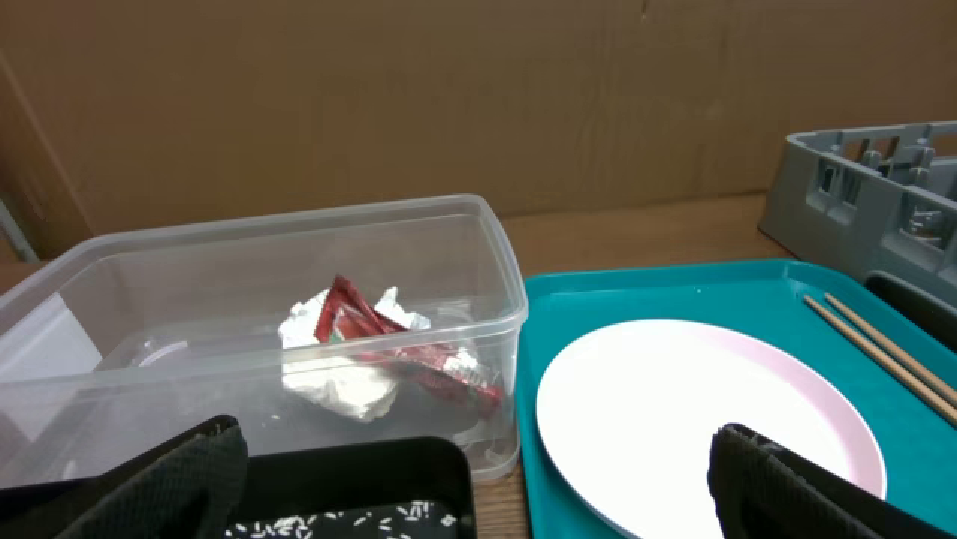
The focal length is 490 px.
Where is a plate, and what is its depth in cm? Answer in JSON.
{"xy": [652, 381], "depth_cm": 33.5}
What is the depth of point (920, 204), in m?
0.360
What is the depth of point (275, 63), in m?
0.522
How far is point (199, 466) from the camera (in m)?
0.080
